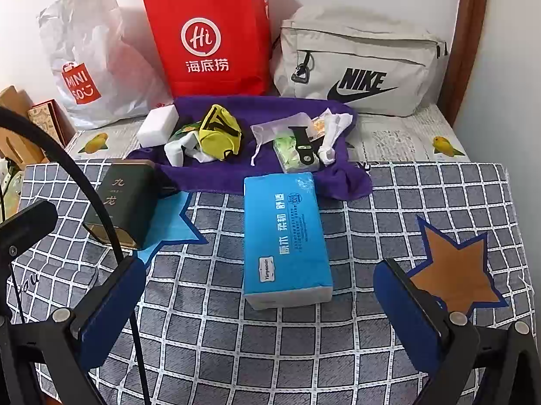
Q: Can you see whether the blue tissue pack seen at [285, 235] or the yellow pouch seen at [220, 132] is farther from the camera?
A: yellow pouch
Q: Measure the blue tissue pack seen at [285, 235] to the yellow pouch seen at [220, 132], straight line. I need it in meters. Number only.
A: 0.216
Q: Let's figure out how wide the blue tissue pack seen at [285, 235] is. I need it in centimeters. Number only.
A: 8.5
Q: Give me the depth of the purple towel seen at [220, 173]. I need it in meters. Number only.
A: 0.374
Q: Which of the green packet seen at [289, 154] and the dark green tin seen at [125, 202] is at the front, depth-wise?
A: dark green tin
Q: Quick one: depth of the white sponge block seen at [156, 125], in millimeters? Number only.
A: 413
